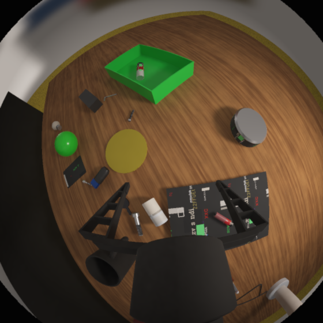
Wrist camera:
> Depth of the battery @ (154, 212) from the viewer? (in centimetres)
20.6
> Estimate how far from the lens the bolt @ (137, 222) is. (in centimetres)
21.9
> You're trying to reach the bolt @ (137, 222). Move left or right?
left
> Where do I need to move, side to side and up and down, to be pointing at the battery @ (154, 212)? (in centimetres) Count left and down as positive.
+2.6, +8.8
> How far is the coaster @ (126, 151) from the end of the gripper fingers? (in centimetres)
15.6
